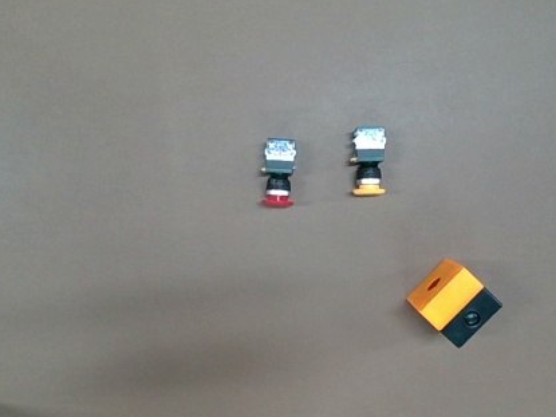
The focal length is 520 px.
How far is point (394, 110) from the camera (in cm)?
62.5
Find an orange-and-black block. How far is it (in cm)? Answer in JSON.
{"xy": [453, 299], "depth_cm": 58.4}
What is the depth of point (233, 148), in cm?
63.3
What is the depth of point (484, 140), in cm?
63.0
